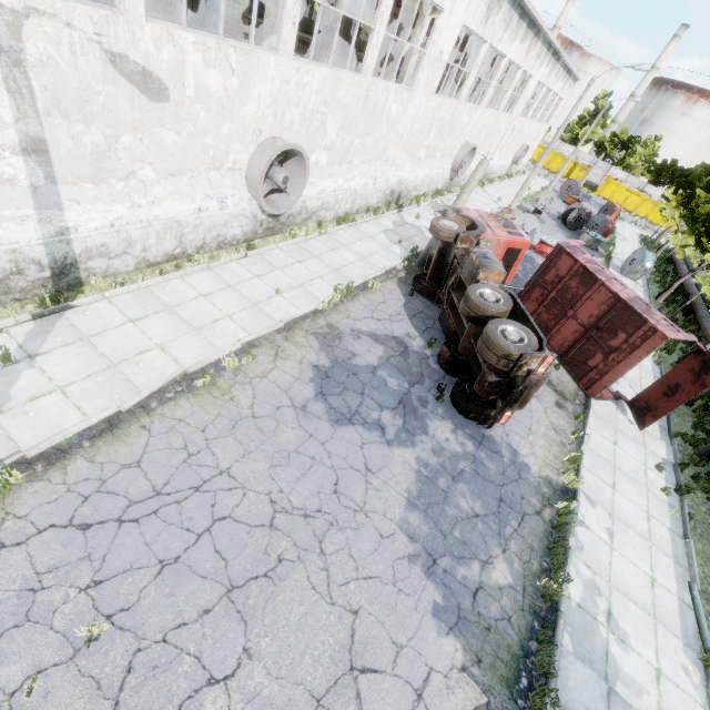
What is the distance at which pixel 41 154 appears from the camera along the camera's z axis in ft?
21.8

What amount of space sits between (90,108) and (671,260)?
150 feet

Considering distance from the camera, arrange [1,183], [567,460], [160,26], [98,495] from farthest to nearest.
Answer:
1. [567,460]
2. [160,26]
3. [1,183]
4. [98,495]

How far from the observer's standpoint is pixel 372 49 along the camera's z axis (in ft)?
38.8

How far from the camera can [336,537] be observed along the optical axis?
6.57 metres

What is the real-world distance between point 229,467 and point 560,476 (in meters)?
8.50

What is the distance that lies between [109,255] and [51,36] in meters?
4.27

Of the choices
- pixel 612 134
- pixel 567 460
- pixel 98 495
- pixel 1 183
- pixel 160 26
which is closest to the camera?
pixel 98 495

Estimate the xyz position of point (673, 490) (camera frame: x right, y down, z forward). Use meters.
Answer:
(9.60, 4.09, 10.69)

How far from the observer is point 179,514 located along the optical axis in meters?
5.99

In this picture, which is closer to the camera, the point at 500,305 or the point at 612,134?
the point at 500,305

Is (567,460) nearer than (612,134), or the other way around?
(567,460)

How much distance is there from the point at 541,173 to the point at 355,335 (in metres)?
54.3

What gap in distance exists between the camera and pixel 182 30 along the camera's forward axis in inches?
289

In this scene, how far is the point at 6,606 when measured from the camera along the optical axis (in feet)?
15.1

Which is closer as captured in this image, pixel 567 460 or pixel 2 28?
pixel 2 28

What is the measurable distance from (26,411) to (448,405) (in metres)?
9.33

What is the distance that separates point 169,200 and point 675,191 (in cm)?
3697

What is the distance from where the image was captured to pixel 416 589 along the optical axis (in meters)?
6.39

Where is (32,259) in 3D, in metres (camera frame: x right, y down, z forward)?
(-6.89, -2.05, 7.59)

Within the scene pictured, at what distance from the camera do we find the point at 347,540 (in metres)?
6.59

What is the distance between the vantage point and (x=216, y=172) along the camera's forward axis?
32.4 ft

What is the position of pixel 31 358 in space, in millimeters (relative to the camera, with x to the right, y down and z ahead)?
(-6416, 77, 7043)
